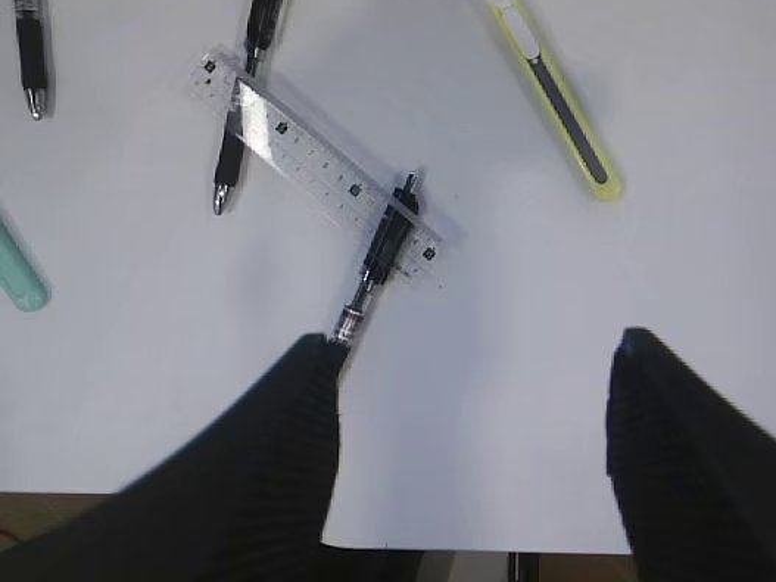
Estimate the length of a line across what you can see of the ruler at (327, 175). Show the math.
True span ~ 16.1 cm
Edges: (197, 64), (433, 267)
Span in the image = sqrt((433 - 197)**2 + (267 - 64)**2) = 311 px
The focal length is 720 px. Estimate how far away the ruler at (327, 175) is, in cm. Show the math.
Distance from the camera = focal length * true span / span in the image = 720 * 16.1 / 311 = 37.3 cm
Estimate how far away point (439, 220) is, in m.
0.371
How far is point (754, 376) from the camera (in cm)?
35.3
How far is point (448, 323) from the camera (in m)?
0.368
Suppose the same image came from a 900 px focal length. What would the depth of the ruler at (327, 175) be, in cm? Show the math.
Distance from the camera = focal length * true span / span in the image = 900 * 16.1 / 311 = 46.6 cm
